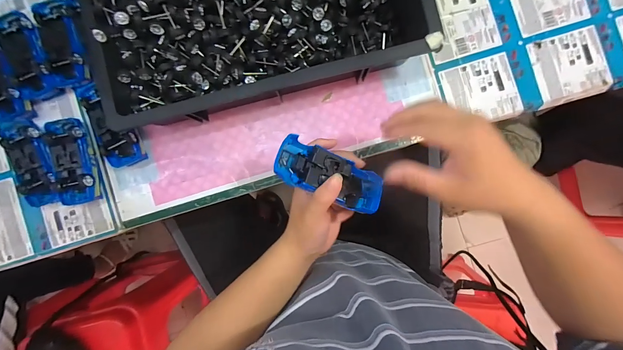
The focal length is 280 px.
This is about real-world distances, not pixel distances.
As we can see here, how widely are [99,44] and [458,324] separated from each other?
1.782 feet

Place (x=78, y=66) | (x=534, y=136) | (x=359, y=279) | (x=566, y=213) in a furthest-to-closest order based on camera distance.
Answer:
1. (x=534, y=136)
2. (x=78, y=66)
3. (x=359, y=279)
4. (x=566, y=213)

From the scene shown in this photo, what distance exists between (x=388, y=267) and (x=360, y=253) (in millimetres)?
55

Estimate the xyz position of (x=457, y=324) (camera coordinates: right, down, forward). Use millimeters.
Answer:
(146, 149, 280)

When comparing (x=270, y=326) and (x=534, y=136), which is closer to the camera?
(x=270, y=326)

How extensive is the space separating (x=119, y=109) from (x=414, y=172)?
0.39m

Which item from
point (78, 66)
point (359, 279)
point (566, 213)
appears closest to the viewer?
point (566, 213)

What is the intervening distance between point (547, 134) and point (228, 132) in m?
1.03

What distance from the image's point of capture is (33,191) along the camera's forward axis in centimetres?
44.4

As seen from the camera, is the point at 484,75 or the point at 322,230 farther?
the point at 484,75

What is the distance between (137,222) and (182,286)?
497 mm

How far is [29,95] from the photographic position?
0.46 m

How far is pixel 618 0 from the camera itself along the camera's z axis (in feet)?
1.46

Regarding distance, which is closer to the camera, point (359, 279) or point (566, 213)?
point (566, 213)

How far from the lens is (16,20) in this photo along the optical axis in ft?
1.46

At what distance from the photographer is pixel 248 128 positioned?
45.6cm

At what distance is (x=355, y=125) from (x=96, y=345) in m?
0.79

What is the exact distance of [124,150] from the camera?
1.507ft

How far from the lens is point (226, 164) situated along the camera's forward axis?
452 mm

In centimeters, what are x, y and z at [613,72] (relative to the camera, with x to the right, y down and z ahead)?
(47.1, -16.0, 43.7)

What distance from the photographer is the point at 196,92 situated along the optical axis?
0.40 metres

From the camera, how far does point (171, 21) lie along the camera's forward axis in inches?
14.20

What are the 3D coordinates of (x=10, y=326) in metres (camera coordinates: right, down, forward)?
(-0.856, 0.431, 0.797)
